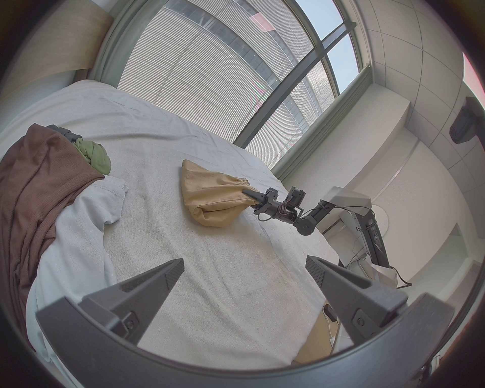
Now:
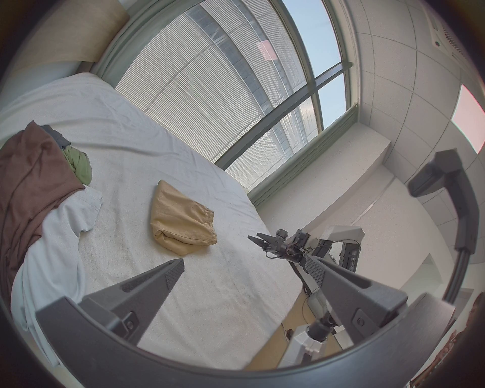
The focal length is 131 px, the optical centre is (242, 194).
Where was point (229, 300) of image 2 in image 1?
[277, 278]
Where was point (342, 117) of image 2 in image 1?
[356, 80]
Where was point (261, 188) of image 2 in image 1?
[282, 163]
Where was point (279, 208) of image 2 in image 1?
[305, 181]
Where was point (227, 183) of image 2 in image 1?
[250, 160]
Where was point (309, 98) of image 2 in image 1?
[319, 63]
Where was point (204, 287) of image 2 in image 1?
[252, 267]
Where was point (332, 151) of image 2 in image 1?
[353, 116]
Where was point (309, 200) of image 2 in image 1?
[335, 170]
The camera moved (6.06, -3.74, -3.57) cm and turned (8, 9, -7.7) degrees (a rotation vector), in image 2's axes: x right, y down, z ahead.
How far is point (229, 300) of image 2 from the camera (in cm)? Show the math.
Same point in image 1: (277, 278)
Lens distortion: too large to triangulate
Depth by eye ≈ 36.0 cm
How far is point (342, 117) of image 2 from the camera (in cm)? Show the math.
Same point in image 1: (356, 80)
Lens distortion: too large to triangulate
Depth by eye ≈ 170.0 cm
